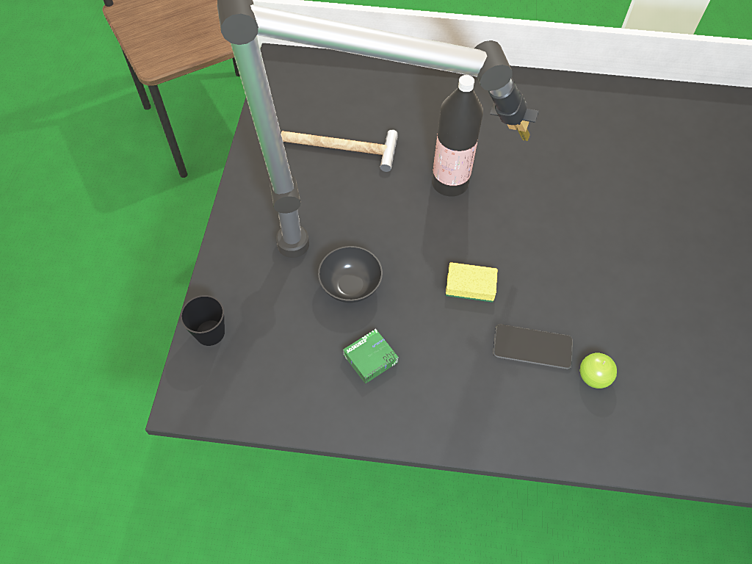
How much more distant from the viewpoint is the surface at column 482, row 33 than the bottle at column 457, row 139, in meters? roughly 0.3 m
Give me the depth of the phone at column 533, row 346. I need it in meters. roughly 1.4 m
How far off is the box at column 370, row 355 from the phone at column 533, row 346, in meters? roughly 0.3 m
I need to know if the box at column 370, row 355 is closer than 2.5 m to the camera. yes
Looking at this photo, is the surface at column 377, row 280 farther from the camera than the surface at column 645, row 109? no
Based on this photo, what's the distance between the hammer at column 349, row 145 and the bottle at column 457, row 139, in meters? roughly 0.3 m
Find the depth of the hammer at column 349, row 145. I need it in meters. roughly 1.6 m
